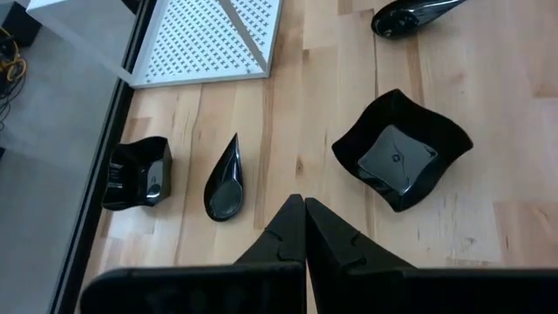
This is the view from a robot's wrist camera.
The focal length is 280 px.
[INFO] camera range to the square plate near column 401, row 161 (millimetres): 267
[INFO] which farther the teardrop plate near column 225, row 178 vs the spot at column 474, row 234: teardrop plate near column 225, row 178
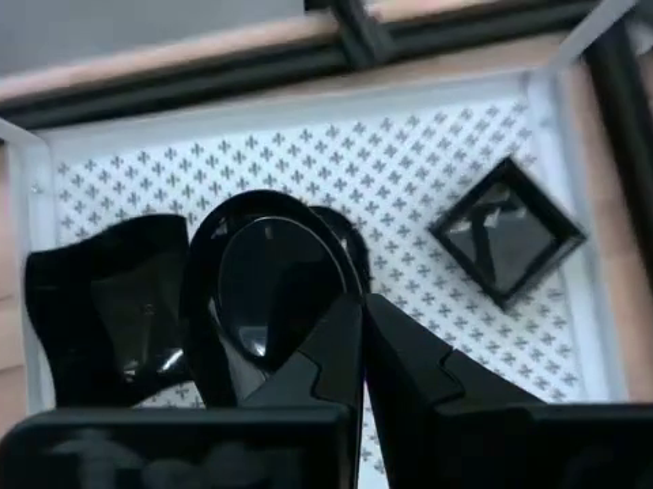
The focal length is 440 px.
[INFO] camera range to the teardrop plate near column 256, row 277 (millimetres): 137
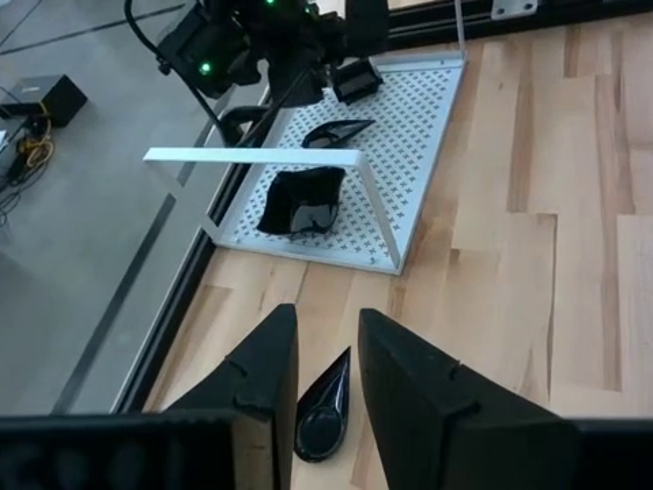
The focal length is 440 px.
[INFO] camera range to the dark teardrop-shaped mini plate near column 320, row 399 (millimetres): 370
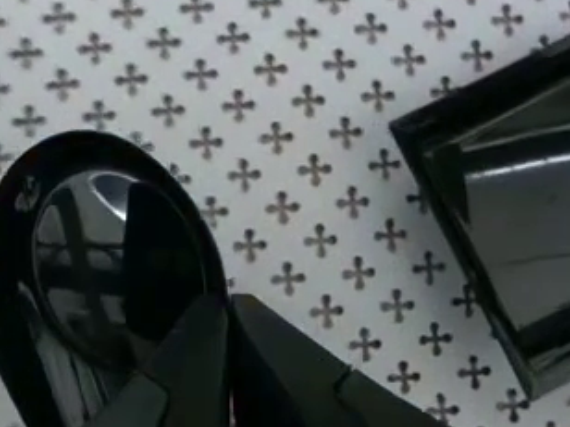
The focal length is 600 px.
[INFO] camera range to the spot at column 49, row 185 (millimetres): 124
